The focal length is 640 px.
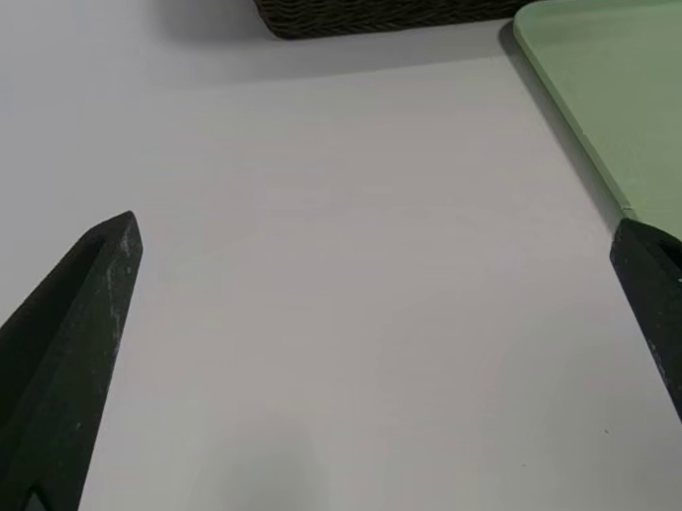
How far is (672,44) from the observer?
452 millimetres

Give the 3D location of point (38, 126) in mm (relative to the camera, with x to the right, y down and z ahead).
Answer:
(-200, -86, 416)

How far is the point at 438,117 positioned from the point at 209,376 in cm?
22.3

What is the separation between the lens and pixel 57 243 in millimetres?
345

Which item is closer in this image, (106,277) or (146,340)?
(106,277)

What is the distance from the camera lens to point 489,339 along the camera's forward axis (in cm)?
29.9

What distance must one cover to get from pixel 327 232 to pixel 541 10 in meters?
0.264

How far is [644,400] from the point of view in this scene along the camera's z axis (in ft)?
0.906

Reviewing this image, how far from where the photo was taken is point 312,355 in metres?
0.295

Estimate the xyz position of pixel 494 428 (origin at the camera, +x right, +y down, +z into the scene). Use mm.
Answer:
(64, 73, 270)

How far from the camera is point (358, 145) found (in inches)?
15.46

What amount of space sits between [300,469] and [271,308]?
0.083m

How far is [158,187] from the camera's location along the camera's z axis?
37.2 centimetres

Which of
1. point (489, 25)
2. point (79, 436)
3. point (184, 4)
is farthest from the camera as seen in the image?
point (184, 4)

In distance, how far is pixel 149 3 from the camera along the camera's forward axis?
516 millimetres

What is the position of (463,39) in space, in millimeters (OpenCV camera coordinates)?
(90, -159, 469)

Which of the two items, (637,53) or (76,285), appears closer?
(76,285)

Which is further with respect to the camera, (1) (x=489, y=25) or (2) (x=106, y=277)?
(1) (x=489, y=25)

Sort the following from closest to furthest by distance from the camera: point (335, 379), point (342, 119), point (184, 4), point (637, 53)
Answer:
point (335, 379) < point (342, 119) < point (637, 53) < point (184, 4)

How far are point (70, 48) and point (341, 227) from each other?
28.1 cm

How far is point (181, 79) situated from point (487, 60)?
215mm

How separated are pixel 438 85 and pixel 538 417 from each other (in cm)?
24.4

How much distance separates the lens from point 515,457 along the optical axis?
261mm
